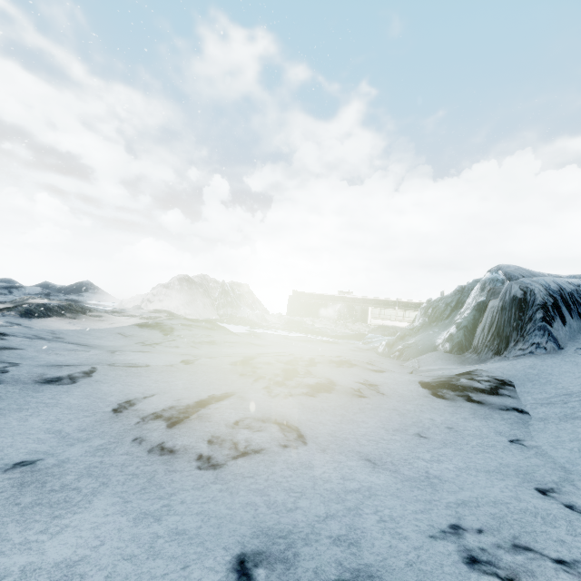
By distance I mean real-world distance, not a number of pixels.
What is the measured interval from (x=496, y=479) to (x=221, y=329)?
1341 cm

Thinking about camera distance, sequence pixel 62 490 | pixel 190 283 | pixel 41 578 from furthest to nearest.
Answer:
pixel 190 283 > pixel 62 490 > pixel 41 578

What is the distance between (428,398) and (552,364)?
11.6 feet

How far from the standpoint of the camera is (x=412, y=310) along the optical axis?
44.3 meters

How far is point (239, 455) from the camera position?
106 inches

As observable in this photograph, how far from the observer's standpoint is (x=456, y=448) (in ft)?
11.1

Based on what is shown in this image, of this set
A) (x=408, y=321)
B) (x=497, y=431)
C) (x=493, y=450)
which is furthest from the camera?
(x=408, y=321)

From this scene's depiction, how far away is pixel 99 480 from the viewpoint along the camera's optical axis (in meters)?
2.24

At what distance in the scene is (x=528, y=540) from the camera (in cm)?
192

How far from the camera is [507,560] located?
1.72 m

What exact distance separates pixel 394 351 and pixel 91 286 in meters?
61.6

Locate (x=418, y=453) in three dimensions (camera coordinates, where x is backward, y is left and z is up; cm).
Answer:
(-320, -140, -179)

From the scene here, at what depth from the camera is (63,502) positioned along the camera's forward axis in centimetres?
199

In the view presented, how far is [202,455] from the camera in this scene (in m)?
2.67

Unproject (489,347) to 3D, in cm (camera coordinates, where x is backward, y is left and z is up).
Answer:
(-906, -622, -177)

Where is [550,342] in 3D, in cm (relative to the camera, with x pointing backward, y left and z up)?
(-727, -651, -131)

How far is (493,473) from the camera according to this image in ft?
9.40

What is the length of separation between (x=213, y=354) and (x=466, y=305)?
10.7 metres

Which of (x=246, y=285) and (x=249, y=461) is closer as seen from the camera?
(x=249, y=461)

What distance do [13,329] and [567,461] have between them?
12668 millimetres

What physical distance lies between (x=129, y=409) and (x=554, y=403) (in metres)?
6.44

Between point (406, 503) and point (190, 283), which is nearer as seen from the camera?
point (406, 503)

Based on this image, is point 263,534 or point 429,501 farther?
point 429,501
